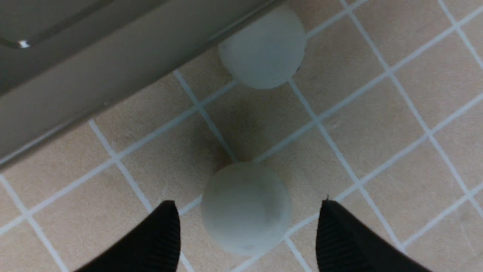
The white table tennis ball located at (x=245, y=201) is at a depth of 0.136 meters.
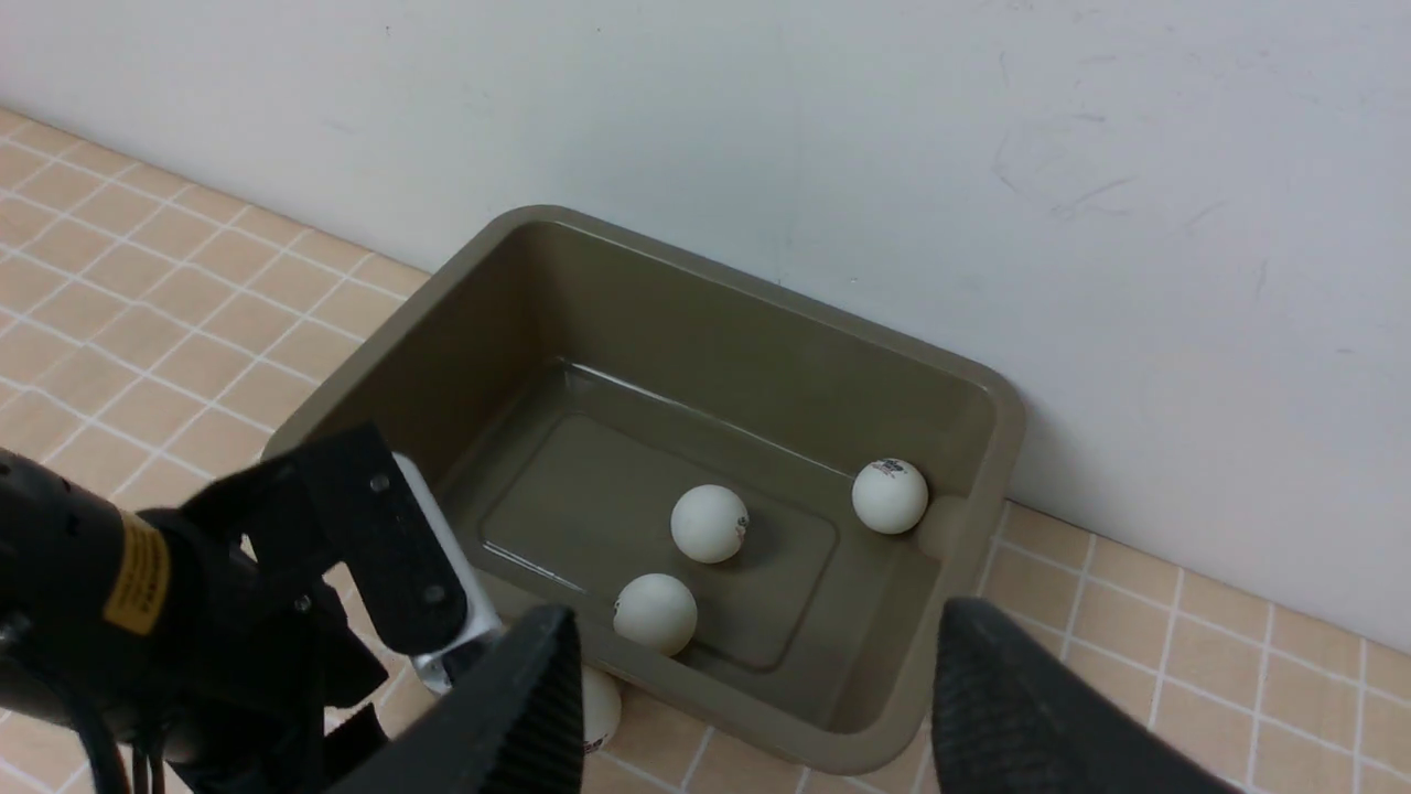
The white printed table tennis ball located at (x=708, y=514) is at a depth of 0.502 meters.
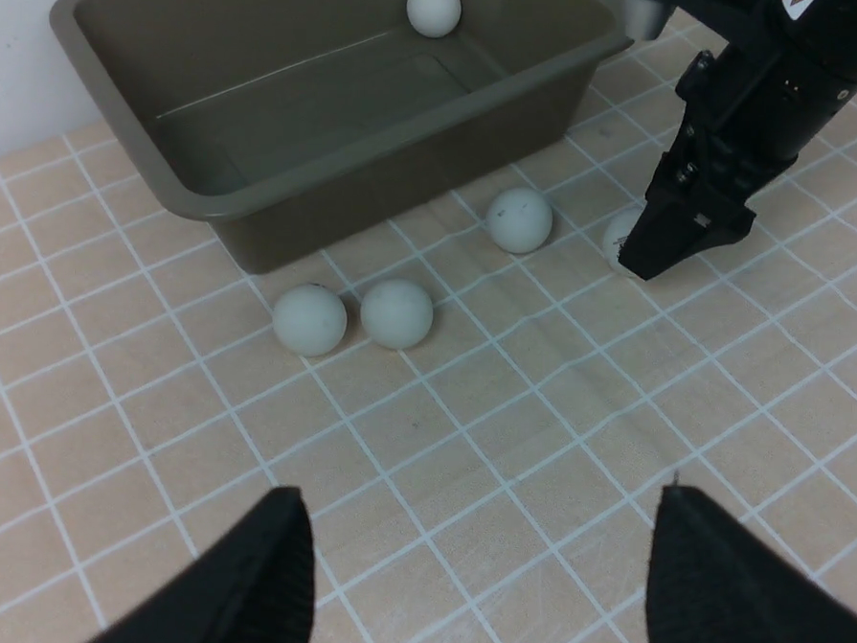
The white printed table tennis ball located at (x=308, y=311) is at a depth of 0.457 meters.
